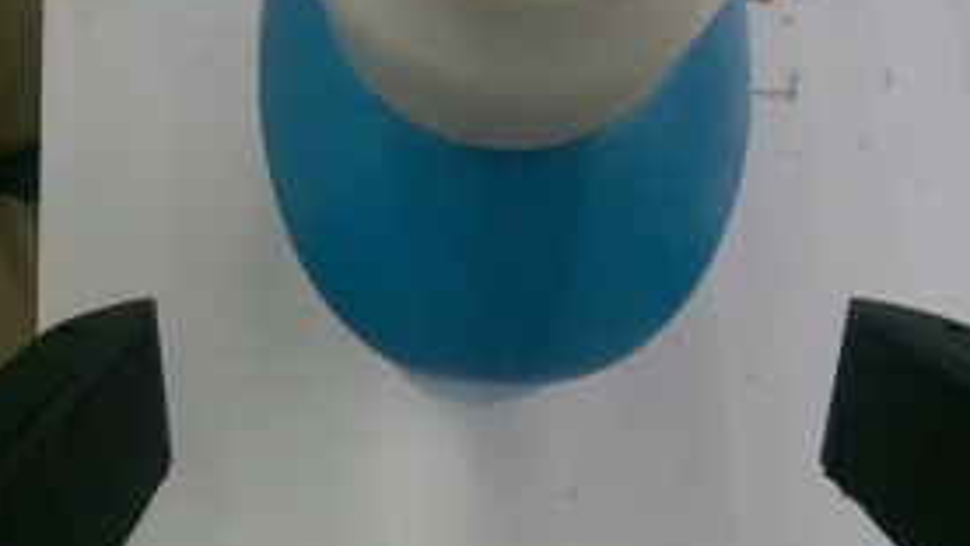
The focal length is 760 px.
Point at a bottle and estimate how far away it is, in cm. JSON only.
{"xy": [502, 29], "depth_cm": 4.5}
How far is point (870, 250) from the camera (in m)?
0.235
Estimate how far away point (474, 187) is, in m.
0.067
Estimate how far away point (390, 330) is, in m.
0.078
